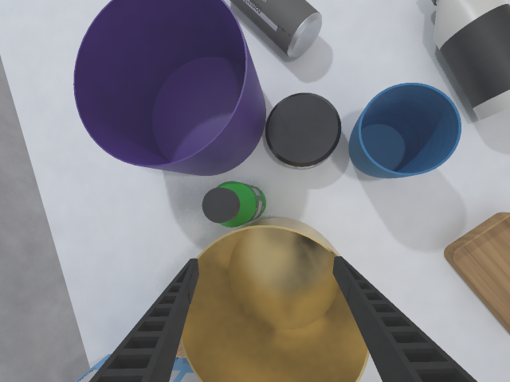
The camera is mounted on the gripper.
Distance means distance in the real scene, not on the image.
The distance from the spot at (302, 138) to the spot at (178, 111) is 178 millimetres.
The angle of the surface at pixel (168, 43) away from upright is 1 deg.
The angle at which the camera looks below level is 79 deg.
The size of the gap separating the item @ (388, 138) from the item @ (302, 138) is 10 millimetres.
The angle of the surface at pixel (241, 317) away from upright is 4 deg.
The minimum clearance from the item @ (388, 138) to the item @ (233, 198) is 106 millimetres.
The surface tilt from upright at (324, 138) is 90 deg.
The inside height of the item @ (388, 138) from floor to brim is 88 millimetres.
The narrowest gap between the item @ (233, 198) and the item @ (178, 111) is 25 millimetres.
